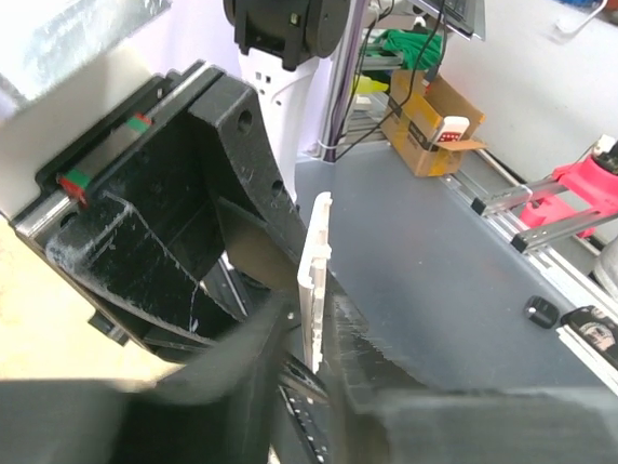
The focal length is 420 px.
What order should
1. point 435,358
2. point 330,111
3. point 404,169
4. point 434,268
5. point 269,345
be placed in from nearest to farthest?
point 269,345 < point 435,358 < point 434,268 < point 330,111 < point 404,169

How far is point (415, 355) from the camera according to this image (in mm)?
564

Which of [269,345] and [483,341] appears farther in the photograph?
[483,341]

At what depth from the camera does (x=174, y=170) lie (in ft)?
0.437

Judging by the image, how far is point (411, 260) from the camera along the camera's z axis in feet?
2.306

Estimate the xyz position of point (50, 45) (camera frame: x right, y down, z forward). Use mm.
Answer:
(-42, -30, 70)

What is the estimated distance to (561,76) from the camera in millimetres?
2196

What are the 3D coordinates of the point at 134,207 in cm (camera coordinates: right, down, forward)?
(-5.0, -0.7, 12.4)

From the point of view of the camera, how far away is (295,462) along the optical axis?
17.71 inches

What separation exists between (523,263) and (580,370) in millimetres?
214

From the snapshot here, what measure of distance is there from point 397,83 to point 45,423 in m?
0.977

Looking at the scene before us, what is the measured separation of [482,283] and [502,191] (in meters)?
0.274

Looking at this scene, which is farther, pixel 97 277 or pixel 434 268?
pixel 434 268

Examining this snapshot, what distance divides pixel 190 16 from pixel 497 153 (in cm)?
246.1

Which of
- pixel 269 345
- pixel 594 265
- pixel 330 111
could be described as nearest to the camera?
pixel 269 345

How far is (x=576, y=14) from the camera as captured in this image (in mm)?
2093

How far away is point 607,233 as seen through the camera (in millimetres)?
1924

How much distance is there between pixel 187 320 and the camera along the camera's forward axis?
0.137 m

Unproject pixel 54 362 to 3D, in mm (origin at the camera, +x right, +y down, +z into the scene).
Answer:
(-291, 149, 492)

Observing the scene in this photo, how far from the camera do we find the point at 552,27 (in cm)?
221.4

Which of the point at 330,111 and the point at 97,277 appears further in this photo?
the point at 330,111

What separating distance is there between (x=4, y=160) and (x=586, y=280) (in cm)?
86.9

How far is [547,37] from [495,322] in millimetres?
2269
